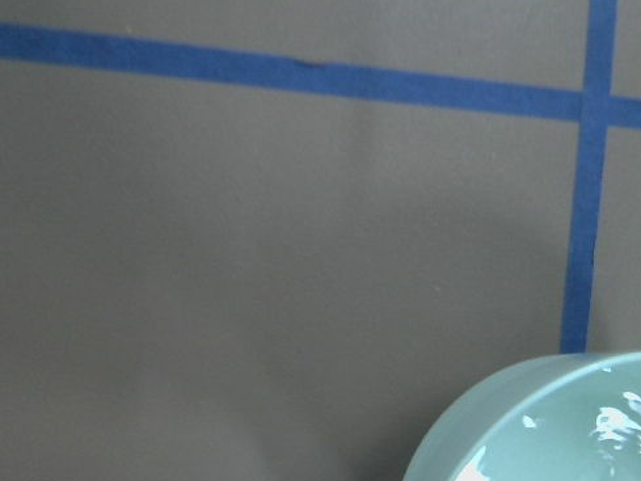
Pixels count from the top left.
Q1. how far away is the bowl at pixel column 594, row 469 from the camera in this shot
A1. 19.2 centimeters.

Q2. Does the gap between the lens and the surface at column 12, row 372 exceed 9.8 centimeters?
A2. Yep.

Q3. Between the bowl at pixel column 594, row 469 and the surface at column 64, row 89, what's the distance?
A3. 20.2 centimeters.

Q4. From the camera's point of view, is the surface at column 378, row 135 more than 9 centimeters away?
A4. Yep.

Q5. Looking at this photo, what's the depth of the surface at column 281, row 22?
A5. 18.7 centimeters.

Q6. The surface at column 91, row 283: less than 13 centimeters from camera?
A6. Nope.

